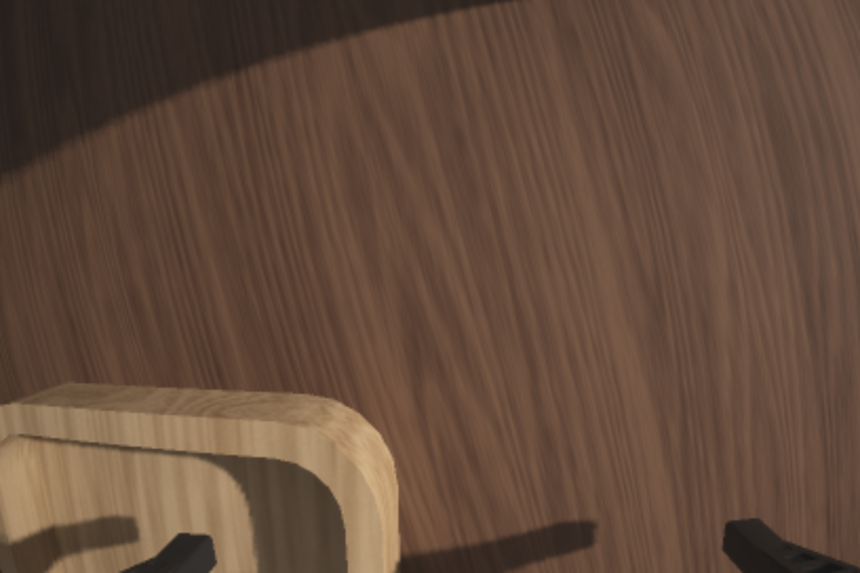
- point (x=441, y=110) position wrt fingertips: left 1 centimetre; up 9 centimetres; forward 2 centimetres
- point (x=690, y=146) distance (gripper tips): 10 centimetres
